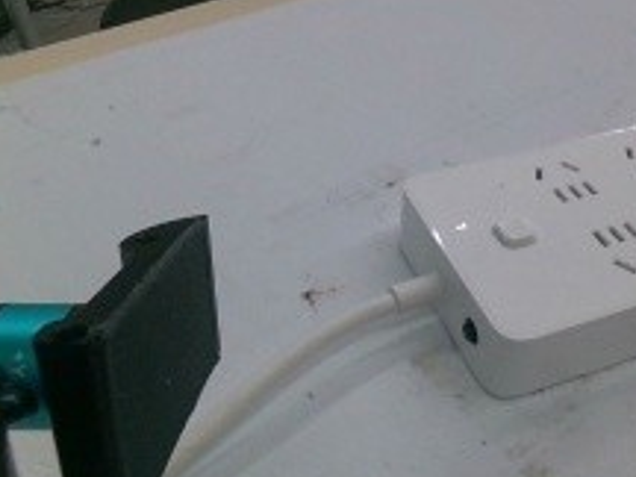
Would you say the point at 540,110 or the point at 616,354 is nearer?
the point at 616,354

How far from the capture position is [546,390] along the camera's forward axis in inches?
7.88

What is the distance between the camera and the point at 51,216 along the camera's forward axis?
0.286 meters

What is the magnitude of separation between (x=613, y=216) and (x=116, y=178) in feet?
0.708

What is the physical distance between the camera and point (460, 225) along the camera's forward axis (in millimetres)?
219

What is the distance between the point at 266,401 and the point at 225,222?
0.094 meters

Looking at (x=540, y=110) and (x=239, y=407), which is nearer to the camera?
(x=239, y=407)

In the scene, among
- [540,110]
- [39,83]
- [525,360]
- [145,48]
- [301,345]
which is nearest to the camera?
[525,360]

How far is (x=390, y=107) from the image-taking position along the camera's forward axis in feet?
1.108

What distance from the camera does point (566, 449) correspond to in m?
0.184

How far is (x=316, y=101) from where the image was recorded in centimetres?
34.7

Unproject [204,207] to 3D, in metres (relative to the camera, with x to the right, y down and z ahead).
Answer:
(-0.048, -0.013, 0.284)

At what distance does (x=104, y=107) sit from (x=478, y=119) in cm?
19.9

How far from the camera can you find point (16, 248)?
0.271 metres

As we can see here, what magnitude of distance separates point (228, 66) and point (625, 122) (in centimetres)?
22.4

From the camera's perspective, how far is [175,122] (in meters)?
0.339

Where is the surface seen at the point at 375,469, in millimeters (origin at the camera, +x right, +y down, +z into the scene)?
(17, 68, 185)

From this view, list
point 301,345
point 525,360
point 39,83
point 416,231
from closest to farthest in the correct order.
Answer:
1. point 525,360
2. point 301,345
3. point 416,231
4. point 39,83

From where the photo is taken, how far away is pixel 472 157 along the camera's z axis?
0.300 meters

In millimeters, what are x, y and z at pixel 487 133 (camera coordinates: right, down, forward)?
(85, -52, 315)

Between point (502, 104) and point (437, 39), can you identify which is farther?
point (437, 39)

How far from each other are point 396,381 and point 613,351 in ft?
0.235

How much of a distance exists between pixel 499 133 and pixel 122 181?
0.182 metres
